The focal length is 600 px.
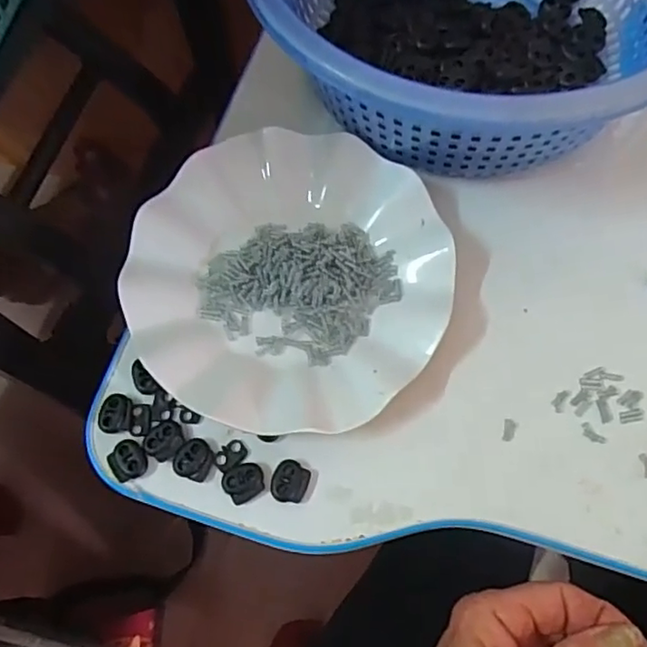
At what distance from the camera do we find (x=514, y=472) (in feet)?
1.028

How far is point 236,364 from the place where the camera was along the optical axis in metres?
0.334

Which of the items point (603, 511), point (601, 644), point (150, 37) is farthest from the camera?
point (150, 37)

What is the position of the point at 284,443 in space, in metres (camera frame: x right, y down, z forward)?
(-0.021, 0.065, 0.324)

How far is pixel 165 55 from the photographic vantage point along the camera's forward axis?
21.93 inches

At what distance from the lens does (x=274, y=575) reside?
1001 millimetres

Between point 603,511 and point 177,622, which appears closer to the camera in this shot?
point 603,511

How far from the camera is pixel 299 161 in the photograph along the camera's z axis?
37.2 cm

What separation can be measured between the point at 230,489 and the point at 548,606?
0.165 m

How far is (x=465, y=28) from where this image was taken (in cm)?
38.4

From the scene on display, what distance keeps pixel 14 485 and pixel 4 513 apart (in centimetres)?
15.9

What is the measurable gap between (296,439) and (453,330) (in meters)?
0.109

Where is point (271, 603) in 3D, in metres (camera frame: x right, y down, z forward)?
(-0.086, 0.464, 0.991)

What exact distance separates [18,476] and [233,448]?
0.935m

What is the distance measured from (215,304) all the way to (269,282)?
3.4 cm

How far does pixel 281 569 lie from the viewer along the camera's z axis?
100.6 cm

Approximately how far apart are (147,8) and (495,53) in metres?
0.330

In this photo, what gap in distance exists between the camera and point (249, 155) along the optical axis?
371 mm

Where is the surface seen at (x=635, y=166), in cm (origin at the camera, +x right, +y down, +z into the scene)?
(19.9, -10.0, 38.3)

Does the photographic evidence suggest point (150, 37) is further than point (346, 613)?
Yes

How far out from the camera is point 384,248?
0.354 meters

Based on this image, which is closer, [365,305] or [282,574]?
[365,305]

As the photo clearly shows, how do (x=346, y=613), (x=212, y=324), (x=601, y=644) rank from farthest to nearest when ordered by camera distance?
(x=346, y=613) → (x=212, y=324) → (x=601, y=644)
